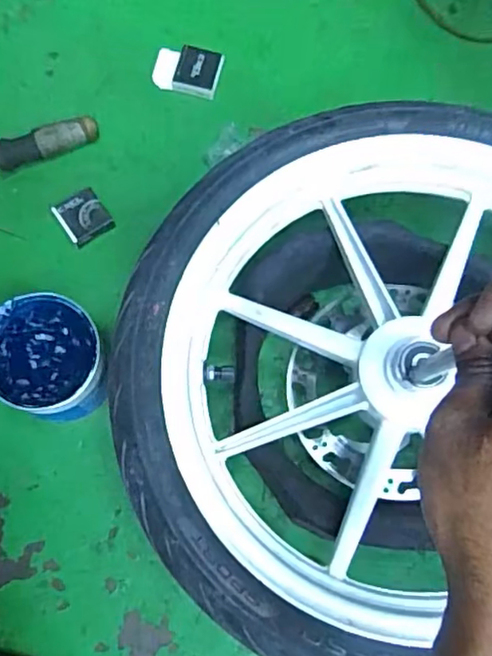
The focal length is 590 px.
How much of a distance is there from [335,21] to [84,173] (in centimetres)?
33.2

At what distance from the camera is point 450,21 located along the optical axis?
0.72 m

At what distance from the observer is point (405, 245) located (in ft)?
1.69

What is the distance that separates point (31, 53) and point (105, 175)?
0.17 metres

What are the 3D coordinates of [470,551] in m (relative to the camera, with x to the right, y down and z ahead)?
(0.084, 0.085, 0.216)

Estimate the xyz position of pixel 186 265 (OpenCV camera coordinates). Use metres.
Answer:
(-0.046, -0.045, 0.460)

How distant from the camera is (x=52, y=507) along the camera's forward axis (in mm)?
548

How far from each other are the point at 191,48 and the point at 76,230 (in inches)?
9.49

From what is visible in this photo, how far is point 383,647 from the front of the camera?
0.38 meters

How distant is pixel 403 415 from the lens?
0.45 metres

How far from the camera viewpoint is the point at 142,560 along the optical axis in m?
0.53

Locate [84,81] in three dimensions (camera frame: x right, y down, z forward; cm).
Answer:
(-17.9, -26.7, 67.8)

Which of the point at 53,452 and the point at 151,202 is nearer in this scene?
the point at 53,452

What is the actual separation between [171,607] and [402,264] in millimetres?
374

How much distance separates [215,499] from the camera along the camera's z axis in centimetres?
41.7

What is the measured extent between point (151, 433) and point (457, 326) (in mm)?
231

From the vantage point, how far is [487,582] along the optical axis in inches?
8.21

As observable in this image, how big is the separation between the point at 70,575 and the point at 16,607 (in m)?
0.06

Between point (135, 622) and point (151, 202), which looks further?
point (151, 202)

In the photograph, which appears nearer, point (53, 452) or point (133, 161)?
point (53, 452)

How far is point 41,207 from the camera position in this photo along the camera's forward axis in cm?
63.1
